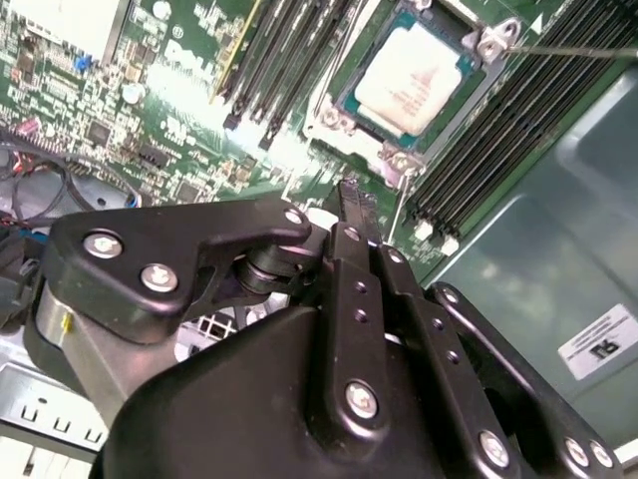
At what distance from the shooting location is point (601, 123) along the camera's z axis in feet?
0.667

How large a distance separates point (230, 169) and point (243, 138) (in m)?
0.032

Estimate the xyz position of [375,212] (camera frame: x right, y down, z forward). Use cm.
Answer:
(2.2, -1.0, 15.3)

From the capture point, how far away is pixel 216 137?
0.224 metres

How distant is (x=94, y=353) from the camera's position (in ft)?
0.213

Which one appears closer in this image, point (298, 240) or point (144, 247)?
point (144, 247)

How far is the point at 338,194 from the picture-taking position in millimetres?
153

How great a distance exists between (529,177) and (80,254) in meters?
0.233

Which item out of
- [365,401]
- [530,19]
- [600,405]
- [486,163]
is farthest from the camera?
[486,163]

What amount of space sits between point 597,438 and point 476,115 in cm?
16.8

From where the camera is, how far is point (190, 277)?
75 mm

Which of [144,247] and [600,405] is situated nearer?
[144,247]

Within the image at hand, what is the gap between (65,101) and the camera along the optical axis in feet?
0.706

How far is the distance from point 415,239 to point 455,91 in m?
0.093

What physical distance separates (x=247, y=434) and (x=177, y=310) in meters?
0.024

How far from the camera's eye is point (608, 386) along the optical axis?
0.455 feet

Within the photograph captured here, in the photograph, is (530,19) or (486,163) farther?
(486,163)

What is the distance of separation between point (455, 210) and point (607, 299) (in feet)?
0.327

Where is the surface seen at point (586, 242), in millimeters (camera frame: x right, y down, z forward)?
(121, 2, 175)

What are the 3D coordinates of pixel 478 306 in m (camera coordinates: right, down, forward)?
(0.088, 0.038, 0.215)

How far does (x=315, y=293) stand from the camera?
0.103 meters

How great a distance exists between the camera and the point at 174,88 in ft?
0.689

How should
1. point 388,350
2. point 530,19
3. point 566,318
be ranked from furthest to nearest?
1. point 530,19
2. point 566,318
3. point 388,350
